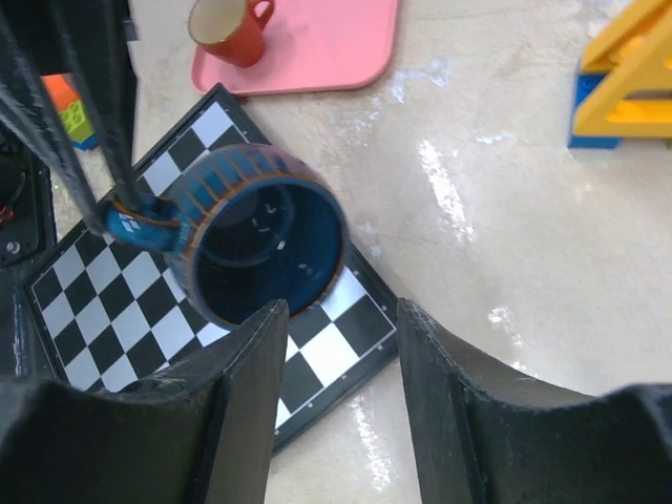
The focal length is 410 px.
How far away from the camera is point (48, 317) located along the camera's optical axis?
42.6 centimetres

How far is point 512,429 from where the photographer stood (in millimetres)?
49

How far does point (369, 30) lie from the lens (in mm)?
387

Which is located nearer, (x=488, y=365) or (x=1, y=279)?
(x=488, y=365)

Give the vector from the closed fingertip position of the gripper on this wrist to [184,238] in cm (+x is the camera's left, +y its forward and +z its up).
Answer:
(6.2, 1.5, 2.6)

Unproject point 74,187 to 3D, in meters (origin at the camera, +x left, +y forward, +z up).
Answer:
(0.099, 0.150, 0.026)

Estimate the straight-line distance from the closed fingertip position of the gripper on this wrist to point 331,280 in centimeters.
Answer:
5.7

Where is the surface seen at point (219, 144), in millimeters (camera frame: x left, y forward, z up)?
(119, 396, 109)

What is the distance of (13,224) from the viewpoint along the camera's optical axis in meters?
0.485

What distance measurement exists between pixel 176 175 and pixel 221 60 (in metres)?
0.124

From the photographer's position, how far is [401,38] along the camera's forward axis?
37.7 centimetres

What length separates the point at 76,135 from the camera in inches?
17.83

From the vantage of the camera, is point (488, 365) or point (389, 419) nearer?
point (488, 365)

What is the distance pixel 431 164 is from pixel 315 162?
0.348 ft

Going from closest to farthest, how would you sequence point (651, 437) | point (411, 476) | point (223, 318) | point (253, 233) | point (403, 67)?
point (651, 437) → point (223, 318) → point (253, 233) → point (411, 476) → point (403, 67)

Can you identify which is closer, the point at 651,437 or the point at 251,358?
the point at 651,437

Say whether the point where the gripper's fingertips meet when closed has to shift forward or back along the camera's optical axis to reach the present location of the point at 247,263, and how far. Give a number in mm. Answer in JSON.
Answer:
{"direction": "forward", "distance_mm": 78}

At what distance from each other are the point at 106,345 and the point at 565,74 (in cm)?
46.9

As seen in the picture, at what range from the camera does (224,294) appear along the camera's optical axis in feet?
0.678

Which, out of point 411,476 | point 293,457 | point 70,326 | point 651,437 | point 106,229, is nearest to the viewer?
point 651,437

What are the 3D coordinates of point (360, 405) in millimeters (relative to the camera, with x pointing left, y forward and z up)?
(-13, 324, -116)

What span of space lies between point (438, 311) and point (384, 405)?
84 mm

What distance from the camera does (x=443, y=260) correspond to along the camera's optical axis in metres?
0.325

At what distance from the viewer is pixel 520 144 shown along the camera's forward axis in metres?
0.323

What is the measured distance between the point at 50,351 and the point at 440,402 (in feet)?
1.528

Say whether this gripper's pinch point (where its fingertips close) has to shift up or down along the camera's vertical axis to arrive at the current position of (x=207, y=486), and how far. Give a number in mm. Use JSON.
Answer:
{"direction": "down", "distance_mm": 21}

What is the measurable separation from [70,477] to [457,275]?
303 millimetres
